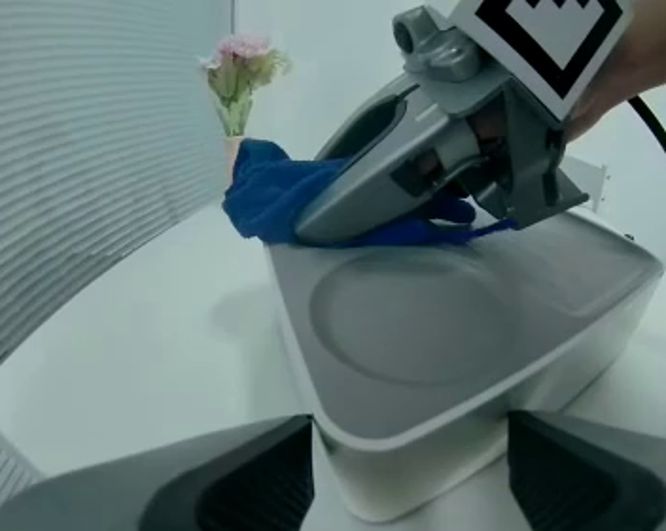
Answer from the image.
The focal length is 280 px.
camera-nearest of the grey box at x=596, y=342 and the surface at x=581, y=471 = The surface at x=581, y=471
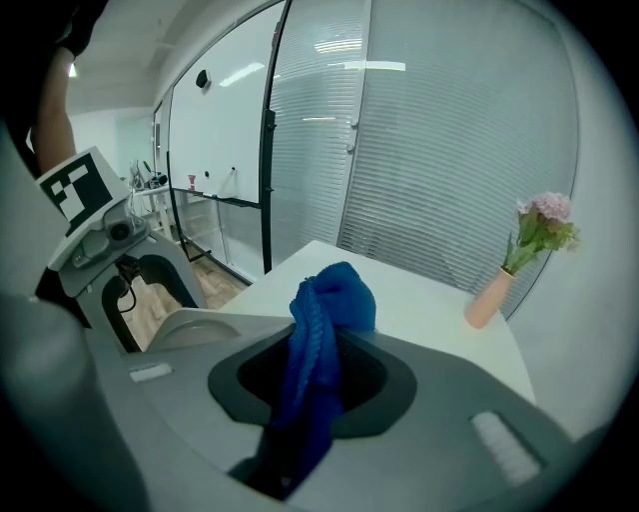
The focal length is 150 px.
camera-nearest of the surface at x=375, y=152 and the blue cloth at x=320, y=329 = The blue cloth at x=320, y=329
